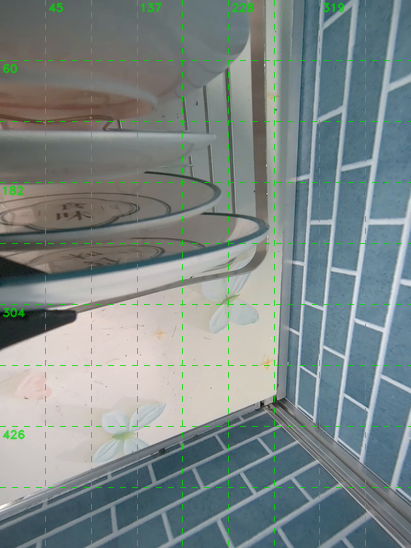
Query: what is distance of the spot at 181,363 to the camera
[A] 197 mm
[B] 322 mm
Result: B
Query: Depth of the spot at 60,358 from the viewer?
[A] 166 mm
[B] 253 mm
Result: B
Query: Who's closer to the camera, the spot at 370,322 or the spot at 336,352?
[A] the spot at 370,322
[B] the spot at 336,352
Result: A
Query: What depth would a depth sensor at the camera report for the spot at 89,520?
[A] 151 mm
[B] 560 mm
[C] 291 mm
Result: C
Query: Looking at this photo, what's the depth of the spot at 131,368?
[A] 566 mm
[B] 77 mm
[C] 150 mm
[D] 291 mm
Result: D
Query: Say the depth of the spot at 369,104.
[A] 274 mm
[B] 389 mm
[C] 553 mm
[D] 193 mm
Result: A
